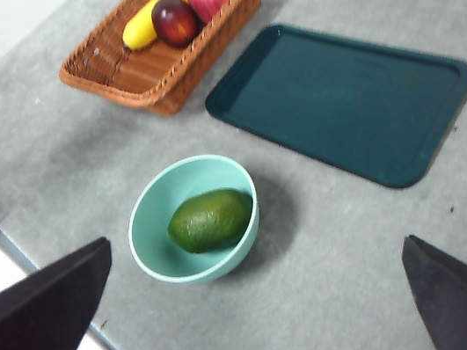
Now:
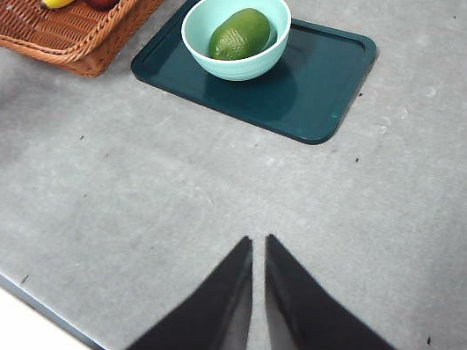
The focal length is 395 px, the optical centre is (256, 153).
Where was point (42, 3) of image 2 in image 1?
[125, 44]
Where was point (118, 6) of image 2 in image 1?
[191, 46]
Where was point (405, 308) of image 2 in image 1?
out of view
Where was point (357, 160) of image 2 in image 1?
[452, 210]
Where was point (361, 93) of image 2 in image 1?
[455, 128]
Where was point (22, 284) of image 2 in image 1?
[101, 328]
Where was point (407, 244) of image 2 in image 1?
out of view
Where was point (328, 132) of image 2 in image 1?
[416, 175]
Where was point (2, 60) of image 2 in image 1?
[91, 100]
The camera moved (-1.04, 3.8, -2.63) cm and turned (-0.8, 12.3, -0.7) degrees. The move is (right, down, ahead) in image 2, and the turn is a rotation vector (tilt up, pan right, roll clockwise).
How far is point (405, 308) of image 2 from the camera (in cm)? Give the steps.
Same point in image 1: out of view, so can't triangulate
Depth by eye ≈ 31.4 cm
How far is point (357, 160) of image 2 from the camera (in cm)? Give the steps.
Same point in image 1: (452, 210)
Lens distortion: small
Corrected for the turn = (452, 210) rotated by (0.8, -12.3, 0.7) degrees = (354, 202)
Disparity in y = 202 - 160 = 42 px
Pixels from centre = 202 - 153 = 49 px
Depth = (focal length × move down - pixels from centre × move ahead) / disparity = (395 × 3.8 - 49 × (-2.63)) / 42 = (1501 - (-128.87)) / 42 = 1629.87 / 42 = 38.8 cm
